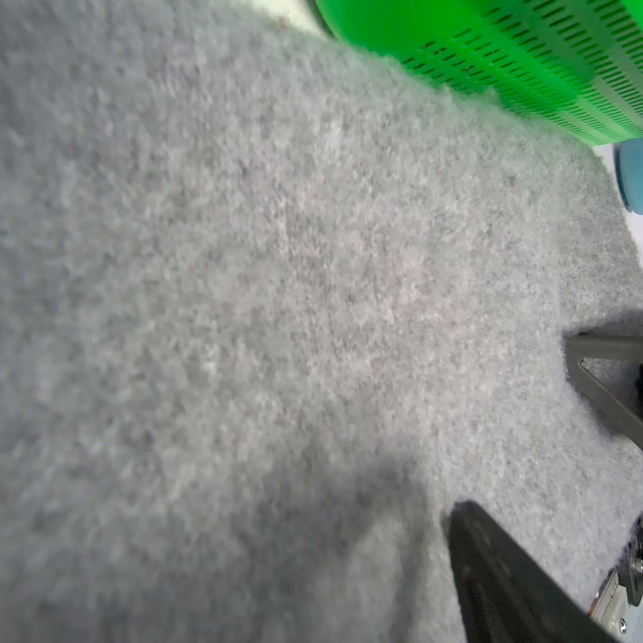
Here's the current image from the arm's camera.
the basket @ (608, 68) forward separation from the gripper tips along the gripper's axis (millimetres) = 105
offset from gripper axis to the basket @ (608, 68) (millimetres; use signs: + is right and down) = 111, -106
